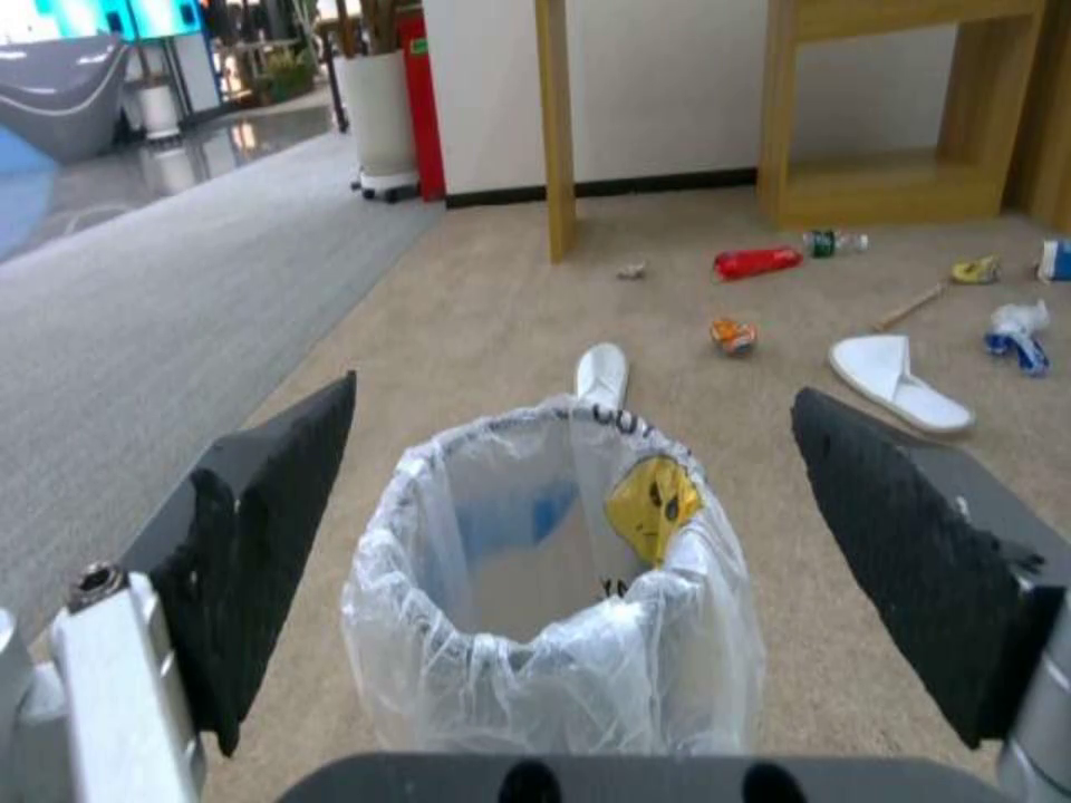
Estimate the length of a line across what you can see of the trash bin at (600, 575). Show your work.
True span ~ 25.8 cm
Endpoints: (350, 575), (748, 575)
Span in the image = 748 - 350 = 398 px
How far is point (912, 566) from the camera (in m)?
0.090
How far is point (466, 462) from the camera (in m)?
0.476
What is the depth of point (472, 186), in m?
2.200
